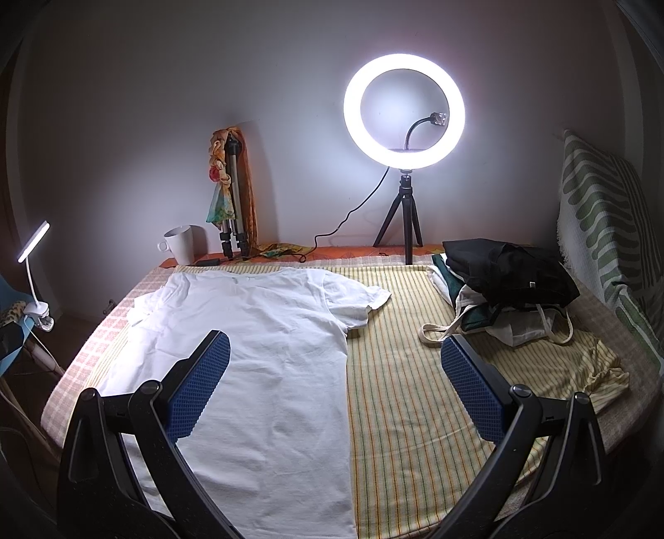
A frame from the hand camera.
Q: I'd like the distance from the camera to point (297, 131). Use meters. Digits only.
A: 0.541
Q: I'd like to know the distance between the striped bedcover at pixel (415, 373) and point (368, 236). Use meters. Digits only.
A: 0.420
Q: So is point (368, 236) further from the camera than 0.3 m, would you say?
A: yes
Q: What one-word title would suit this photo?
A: Laundry
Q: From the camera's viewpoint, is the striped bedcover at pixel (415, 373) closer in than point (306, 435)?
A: no
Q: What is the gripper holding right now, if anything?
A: The gripper isn't holding anything; its jaws are open and empty.
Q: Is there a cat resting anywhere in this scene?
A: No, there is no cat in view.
